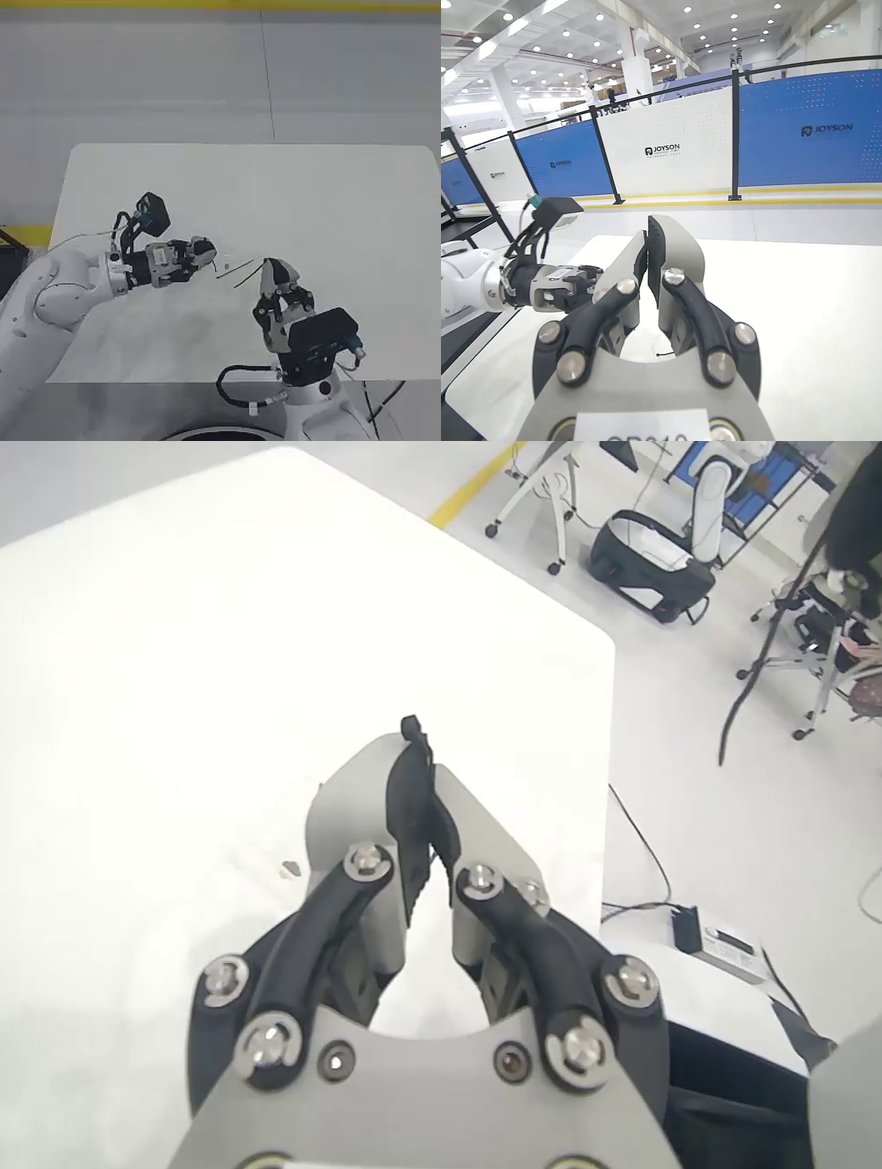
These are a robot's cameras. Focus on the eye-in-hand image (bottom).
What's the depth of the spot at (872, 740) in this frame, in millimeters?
Roughly 2716 millimeters.
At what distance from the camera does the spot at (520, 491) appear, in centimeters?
Roughly 205.2 centimeters.
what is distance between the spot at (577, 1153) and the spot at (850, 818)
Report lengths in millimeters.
Roughly 2831 millimeters.
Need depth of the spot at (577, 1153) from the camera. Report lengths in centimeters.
Roughly 5.5 centimeters.
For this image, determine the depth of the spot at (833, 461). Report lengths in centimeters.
Roughly 392.4 centimeters.
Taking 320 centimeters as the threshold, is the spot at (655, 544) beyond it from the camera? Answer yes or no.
No.
